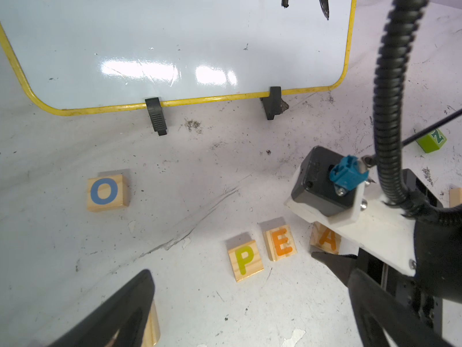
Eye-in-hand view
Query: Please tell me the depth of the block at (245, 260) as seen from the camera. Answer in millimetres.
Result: About 198 millimetres from the camera.
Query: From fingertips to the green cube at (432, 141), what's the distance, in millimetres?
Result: Close to 359 millimetres.
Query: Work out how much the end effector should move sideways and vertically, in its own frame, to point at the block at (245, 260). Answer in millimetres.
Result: It's 8 millimetres to the left and 77 millimetres down.
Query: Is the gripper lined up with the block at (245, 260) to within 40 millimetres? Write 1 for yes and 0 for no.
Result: 0
